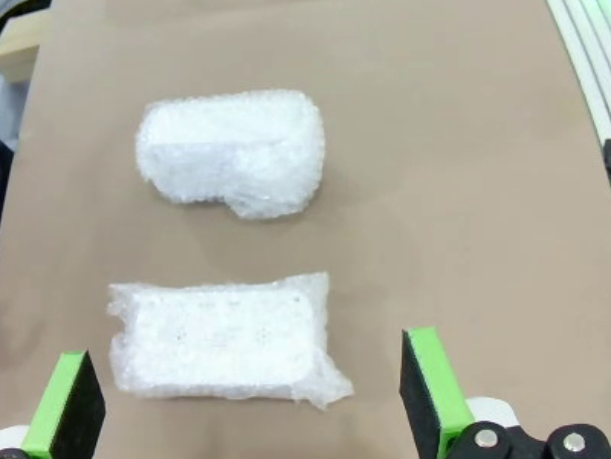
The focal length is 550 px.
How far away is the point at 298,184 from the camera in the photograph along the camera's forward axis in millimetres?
435

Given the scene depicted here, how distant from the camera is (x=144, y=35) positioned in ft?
1.915

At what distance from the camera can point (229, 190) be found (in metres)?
0.444

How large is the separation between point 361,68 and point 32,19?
4.878ft

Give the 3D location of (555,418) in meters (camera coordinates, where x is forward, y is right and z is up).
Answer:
(0.400, 0.203, -0.152)

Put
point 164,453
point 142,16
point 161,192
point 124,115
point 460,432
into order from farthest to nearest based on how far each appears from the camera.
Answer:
point 142,16
point 124,115
point 161,192
point 164,453
point 460,432

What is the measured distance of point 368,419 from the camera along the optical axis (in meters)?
0.416

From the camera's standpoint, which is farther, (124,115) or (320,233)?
(124,115)

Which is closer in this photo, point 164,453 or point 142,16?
point 164,453

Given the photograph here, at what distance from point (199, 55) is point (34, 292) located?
29.8cm

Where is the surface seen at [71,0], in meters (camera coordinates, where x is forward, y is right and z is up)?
(0.624, -0.296, 0.293)

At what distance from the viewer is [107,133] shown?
1.763ft

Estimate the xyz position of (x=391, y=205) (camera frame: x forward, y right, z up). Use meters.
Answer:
(0.480, 0.076, 0.020)

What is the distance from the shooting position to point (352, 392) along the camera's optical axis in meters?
0.393

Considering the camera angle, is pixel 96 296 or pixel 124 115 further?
pixel 124 115

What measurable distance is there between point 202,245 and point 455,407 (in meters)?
0.392

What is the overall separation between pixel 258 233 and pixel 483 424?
1.276ft

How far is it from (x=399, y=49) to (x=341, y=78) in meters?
0.071

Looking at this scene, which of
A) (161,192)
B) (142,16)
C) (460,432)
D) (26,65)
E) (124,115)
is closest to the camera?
(460,432)

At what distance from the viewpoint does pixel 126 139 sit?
533 mm

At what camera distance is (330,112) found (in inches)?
20.50

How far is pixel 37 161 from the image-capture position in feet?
1.756

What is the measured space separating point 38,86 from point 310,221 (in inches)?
14.20
